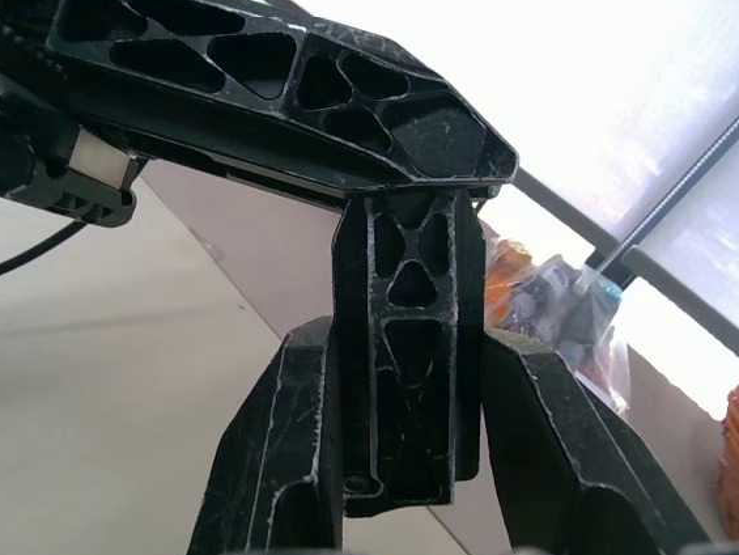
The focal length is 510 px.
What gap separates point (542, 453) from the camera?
0.065m

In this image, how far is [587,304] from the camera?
0.480 m

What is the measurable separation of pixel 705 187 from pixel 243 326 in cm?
68.2

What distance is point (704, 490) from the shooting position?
0.451 m

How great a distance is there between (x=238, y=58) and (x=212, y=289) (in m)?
0.300

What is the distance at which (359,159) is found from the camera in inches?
3.23

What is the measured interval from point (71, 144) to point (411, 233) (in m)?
0.057

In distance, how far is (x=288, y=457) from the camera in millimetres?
60

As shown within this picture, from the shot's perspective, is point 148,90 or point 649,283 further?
point 649,283

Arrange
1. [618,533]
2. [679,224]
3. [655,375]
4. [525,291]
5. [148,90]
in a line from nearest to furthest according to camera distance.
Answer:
[618,533]
[148,90]
[525,291]
[655,375]
[679,224]

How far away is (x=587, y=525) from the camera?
0.060 metres

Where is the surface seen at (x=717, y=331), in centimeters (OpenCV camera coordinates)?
(48.7, 7.6, 70.8)

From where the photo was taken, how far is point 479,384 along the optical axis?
0.092 meters

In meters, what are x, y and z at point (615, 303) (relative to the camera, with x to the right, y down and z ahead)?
(0.244, 0.025, 0.506)

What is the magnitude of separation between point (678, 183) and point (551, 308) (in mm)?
420

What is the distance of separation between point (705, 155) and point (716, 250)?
134 millimetres

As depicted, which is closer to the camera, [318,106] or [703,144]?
[318,106]

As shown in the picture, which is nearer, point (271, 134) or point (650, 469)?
point (650, 469)

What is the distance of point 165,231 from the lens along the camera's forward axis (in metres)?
0.389

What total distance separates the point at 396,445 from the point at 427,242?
0.118 feet

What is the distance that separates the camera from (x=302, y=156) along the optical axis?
0.085 m

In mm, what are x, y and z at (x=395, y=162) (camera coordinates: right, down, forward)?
(4, -19, 83)

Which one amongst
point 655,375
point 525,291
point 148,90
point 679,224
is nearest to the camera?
point 148,90
